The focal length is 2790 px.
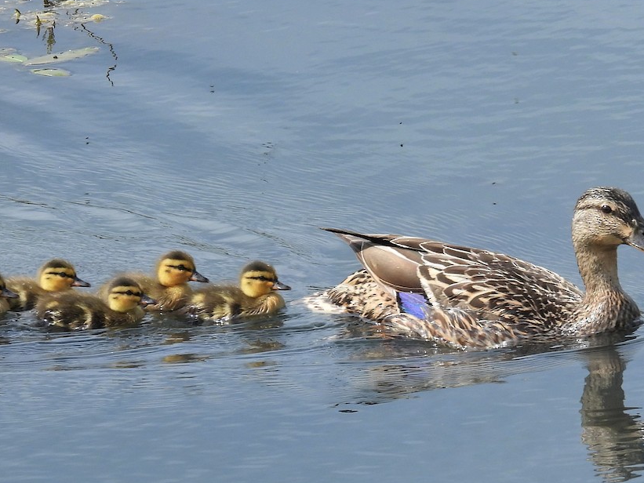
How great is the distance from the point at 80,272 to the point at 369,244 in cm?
154

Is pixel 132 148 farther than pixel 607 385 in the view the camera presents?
Yes

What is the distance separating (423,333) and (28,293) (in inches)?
72.7

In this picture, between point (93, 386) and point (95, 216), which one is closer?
point (93, 386)

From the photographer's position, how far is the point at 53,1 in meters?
19.8

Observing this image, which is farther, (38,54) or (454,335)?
(38,54)

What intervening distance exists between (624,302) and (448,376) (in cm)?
127

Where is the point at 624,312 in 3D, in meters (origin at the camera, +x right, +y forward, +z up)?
(1.31, 12.12, -0.31)

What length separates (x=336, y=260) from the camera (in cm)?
1379

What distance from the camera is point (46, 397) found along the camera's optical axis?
35.1 ft

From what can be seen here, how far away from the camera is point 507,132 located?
1499 cm

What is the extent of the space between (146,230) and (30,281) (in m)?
1.20

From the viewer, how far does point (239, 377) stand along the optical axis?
36.6ft

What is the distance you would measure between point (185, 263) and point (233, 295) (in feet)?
0.87

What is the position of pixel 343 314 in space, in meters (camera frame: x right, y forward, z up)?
(0.10, 12.89, -0.34)

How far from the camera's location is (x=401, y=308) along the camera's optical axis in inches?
497

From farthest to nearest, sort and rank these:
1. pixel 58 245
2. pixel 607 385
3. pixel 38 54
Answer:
pixel 38 54
pixel 58 245
pixel 607 385

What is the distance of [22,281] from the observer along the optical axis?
12917 millimetres

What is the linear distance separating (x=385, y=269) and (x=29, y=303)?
1.66 metres

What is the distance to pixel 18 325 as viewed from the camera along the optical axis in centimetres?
1258

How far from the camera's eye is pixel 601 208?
1204cm

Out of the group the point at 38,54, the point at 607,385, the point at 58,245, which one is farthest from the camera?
the point at 38,54

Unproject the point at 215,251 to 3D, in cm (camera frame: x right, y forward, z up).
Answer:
(-53, 1385, -5)
